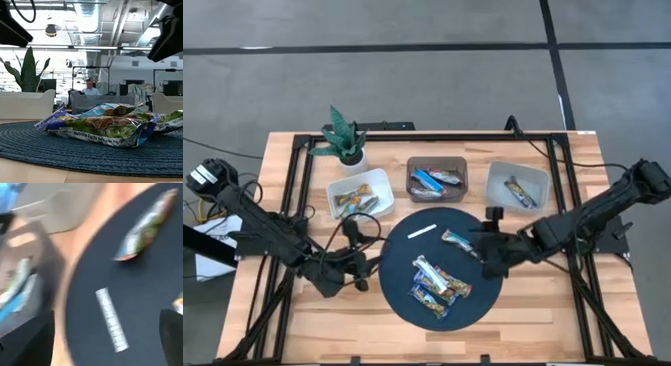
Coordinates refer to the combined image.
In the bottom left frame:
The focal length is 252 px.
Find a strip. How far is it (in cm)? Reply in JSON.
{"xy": [111, 320], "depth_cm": 30.5}
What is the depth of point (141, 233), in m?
0.338
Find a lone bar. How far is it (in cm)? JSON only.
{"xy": [146, 224], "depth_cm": 34.6}
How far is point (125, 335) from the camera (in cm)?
28.3
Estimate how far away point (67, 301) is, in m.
0.370
